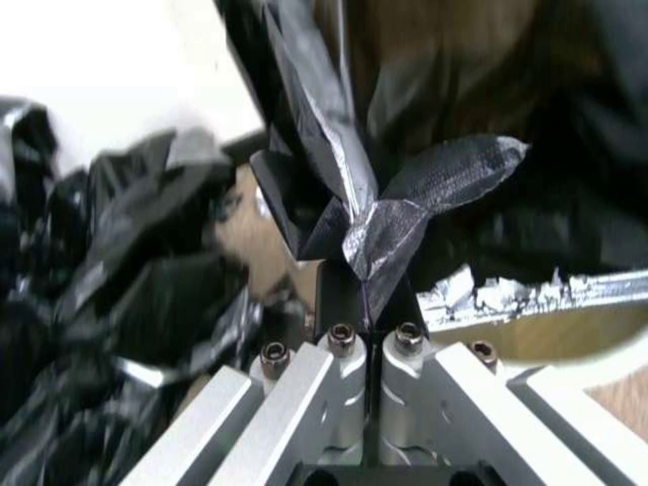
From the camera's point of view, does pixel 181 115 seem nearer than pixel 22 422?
No

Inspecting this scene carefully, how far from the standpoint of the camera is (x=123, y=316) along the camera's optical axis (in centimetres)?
33.9

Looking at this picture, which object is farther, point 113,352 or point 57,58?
point 57,58

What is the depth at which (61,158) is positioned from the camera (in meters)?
0.541

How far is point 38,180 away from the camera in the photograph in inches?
19.13

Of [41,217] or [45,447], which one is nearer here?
[45,447]

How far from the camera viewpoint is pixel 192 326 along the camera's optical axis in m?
0.413

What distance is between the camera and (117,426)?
368mm

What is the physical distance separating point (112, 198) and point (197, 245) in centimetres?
12.0

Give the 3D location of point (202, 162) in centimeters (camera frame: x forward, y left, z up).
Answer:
(49.3, 18.3, 9.5)

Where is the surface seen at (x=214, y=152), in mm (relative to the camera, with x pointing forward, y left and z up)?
(539, 179, 116)

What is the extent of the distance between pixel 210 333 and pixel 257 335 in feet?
0.217

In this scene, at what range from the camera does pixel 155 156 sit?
47.8 centimetres

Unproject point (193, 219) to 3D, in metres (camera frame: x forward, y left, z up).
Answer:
(0.470, 0.187, 0.030)

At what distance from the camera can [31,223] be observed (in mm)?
443

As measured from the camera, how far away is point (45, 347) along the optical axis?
1.290 ft

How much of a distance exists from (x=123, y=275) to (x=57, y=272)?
0.179m

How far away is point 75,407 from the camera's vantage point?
0.367 metres

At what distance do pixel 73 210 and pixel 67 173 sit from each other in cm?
7.0

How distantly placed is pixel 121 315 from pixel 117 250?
6.8 centimetres

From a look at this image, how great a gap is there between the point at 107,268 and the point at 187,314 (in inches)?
3.72
